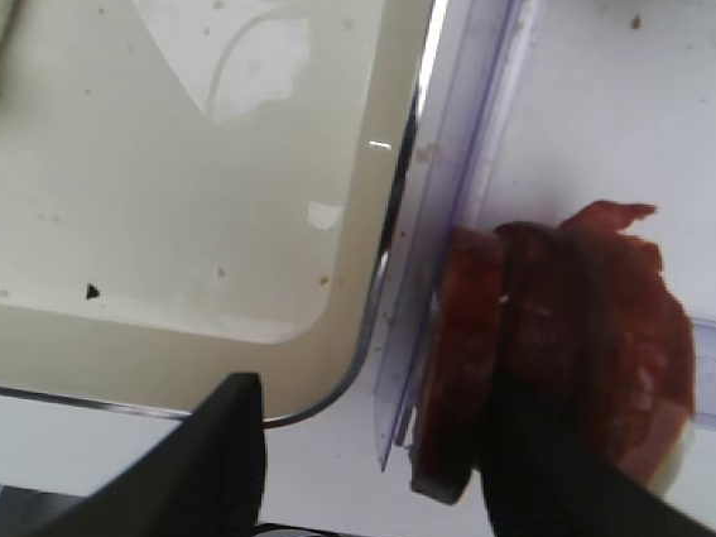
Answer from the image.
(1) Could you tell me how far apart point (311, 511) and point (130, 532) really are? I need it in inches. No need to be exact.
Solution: 6 in
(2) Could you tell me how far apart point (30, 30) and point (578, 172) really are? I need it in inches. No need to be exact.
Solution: 5 in
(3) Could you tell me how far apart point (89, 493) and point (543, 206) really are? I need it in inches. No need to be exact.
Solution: 7 in
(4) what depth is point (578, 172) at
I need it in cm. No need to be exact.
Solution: 16 cm
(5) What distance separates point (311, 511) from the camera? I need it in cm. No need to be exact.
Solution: 21 cm
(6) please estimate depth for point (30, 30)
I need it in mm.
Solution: 143 mm
